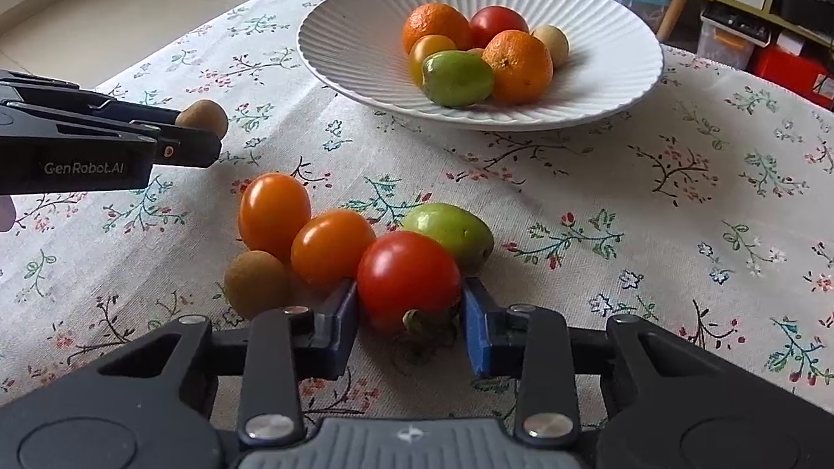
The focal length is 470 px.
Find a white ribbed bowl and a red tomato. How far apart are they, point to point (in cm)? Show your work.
White ribbed bowl: pixel (615, 78), depth: about 22.5 cm
Red tomato: pixel (409, 279), depth: about 12.7 cm
Difference across the image: about 13.4 cm
Depth difference = 22.5 - 12.7 = 9.8 cm
Straight-line distance = sqrt(difference across the image^2 + depth difference^2) = sqrt(13.4^2 + 9.8^2) = 16.6 cm
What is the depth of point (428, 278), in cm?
12.7
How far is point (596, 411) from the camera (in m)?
0.130
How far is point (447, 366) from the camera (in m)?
0.150
